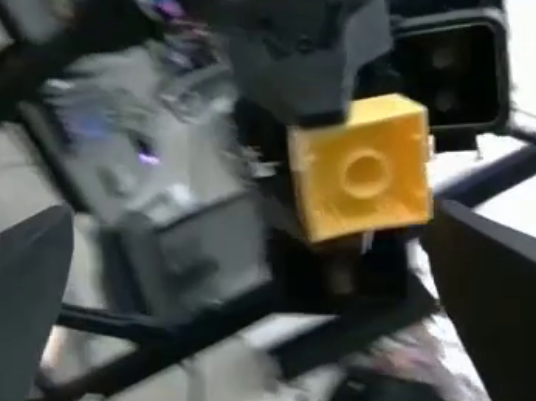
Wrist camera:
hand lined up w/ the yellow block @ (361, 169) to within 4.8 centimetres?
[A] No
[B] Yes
[B] Yes
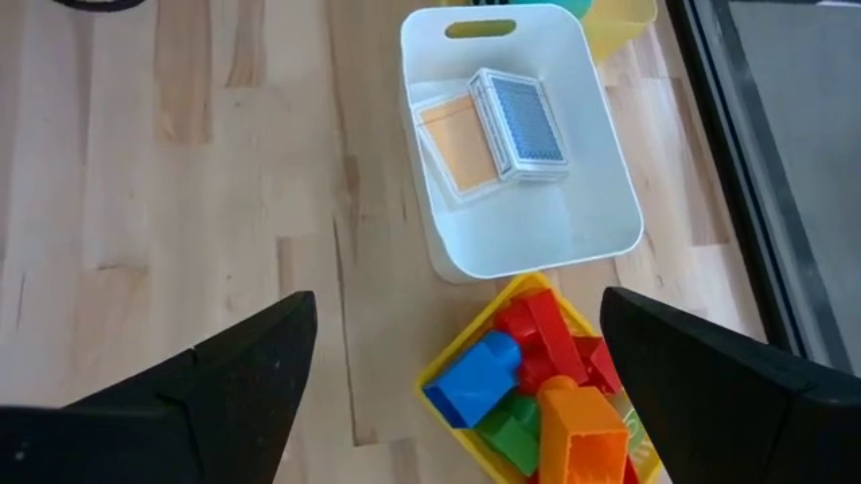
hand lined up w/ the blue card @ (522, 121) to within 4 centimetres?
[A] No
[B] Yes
[A] No
